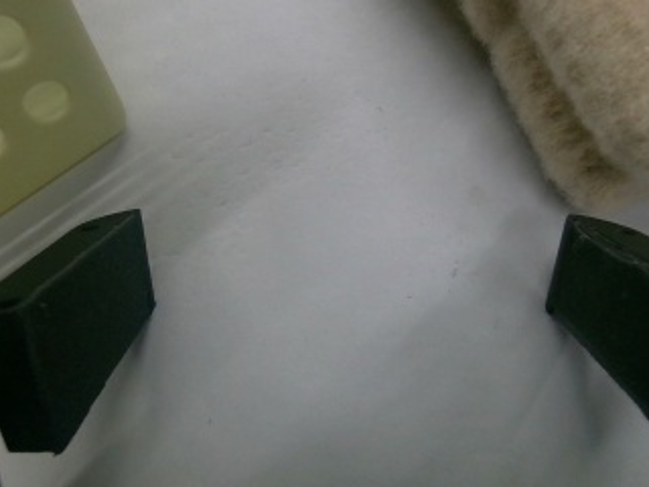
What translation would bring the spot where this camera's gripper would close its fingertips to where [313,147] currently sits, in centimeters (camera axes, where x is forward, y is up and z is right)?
(0.4, 2.7, -1.2)

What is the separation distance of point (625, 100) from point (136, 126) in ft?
0.375

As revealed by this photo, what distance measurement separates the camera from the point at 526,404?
0.091 meters

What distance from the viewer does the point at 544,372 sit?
93mm

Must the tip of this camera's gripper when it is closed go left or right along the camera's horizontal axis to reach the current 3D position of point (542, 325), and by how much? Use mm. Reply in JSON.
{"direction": "right", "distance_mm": 39}

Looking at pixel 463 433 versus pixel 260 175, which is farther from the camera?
pixel 260 175

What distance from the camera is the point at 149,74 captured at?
125 millimetres

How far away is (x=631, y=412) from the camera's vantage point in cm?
9.1

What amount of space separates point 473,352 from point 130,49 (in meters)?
0.125

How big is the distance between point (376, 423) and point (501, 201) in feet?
0.203

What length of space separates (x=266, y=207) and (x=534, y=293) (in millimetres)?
66

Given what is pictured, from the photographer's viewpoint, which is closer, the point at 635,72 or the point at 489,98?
the point at 635,72

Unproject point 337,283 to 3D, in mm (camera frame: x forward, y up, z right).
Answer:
(100, -9, 3)

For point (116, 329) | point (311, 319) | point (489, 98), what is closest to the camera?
point (116, 329)

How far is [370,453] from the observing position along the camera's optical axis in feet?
0.282

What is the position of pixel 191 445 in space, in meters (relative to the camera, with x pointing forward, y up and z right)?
(0.086, -0.040, -0.026)

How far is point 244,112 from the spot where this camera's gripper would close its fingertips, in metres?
0.050

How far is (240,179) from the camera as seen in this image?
11.2 centimetres

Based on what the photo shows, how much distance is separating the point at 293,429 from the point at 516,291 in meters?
0.058

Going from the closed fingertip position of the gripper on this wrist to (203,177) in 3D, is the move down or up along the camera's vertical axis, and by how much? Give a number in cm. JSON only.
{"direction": "up", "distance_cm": 1.9}

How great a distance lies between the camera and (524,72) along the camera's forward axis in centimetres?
10.9

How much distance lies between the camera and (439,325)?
9.7 centimetres

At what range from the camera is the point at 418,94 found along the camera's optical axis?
0.409ft

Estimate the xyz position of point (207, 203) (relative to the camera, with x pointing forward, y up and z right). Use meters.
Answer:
(0.108, 0.010, -0.029)

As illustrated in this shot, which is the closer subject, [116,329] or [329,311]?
[116,329]

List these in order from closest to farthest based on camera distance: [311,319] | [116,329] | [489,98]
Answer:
[116,329] < [311,319] < [489,98]

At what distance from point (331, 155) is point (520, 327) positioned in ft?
0.201
